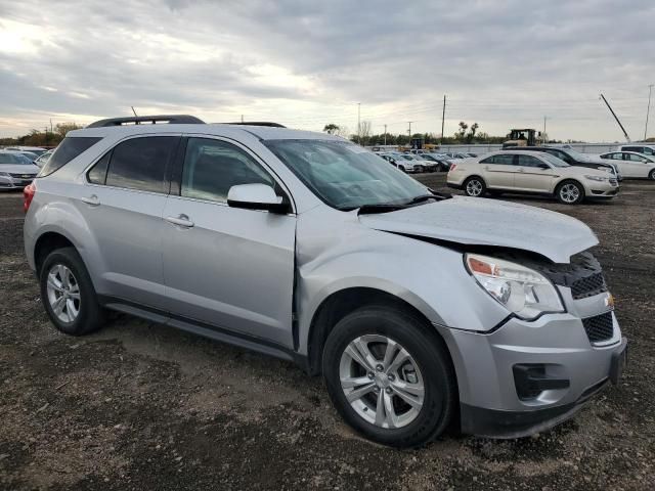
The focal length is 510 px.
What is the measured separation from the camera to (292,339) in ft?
9.93

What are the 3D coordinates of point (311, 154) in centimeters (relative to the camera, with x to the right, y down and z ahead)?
(-11, -62, 350)

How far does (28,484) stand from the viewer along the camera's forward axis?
8.20ft

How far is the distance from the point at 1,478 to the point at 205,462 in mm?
996

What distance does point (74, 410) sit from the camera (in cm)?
318

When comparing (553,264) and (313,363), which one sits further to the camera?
(313,363)

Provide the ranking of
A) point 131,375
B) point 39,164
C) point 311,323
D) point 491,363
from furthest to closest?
point 39,164 → point 131,375 → point 311,323 → point 491,363

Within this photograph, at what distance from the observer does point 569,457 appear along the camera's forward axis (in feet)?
8.72

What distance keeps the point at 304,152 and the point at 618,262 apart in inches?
220

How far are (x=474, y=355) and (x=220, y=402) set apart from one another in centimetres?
172

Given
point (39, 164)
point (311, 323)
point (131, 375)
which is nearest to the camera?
point (311, 323)

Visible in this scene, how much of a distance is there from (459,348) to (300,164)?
157 cm

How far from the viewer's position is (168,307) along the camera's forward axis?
3.60 m

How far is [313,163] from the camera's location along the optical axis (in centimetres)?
339

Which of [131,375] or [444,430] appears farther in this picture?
[131,375]

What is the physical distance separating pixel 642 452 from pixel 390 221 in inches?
71.2

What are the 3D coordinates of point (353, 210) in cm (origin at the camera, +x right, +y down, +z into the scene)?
(15, -21, 297)

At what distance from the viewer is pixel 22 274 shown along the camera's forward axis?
21.1ft

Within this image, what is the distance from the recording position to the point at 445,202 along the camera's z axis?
3.54 m

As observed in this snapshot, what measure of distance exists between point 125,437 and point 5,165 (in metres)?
19.5

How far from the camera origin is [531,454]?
8.83 feet

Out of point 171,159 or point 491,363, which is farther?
point 171,159

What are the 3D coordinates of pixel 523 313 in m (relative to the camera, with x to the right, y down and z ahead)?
(0.91, 0.32, 2.36)
